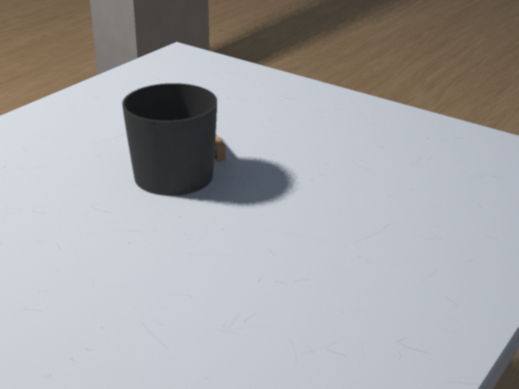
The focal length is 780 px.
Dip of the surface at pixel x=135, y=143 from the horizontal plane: 86°
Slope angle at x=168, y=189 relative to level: 85°
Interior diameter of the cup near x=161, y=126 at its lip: 8.8 centimeters
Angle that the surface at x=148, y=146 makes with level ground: 86°
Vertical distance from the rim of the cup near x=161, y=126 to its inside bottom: 8.0 centimeters
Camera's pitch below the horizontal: 31°
